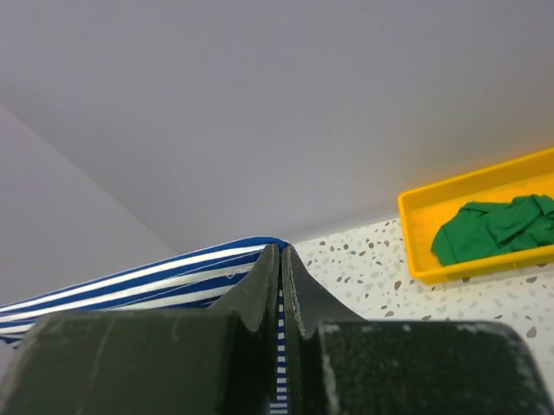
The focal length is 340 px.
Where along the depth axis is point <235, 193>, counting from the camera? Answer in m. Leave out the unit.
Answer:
0.95
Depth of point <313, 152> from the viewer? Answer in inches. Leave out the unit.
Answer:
32
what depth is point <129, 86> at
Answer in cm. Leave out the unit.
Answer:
75
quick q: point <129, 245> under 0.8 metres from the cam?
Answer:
no
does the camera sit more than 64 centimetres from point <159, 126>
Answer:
yes
